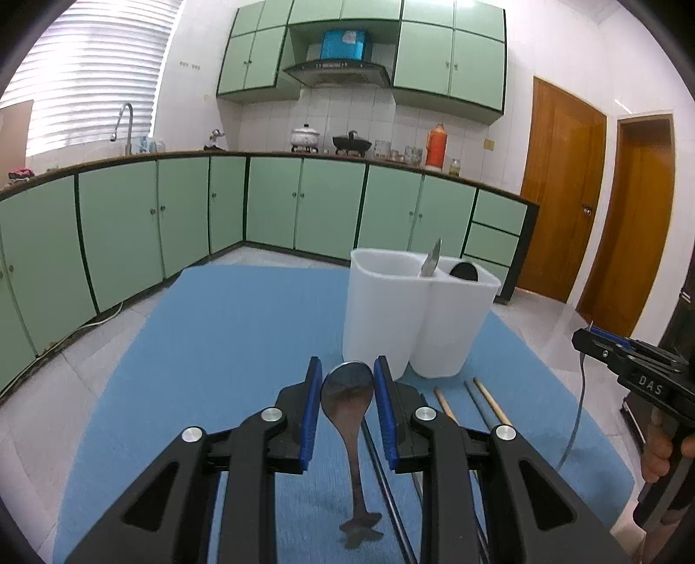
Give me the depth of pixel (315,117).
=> 1960 millimeters
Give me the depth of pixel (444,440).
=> 62 millimeters
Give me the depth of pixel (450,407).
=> 240 millimeters
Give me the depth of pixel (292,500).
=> 142 millimeters
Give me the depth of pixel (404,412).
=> 80 millimeters
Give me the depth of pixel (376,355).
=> 247 millimeters
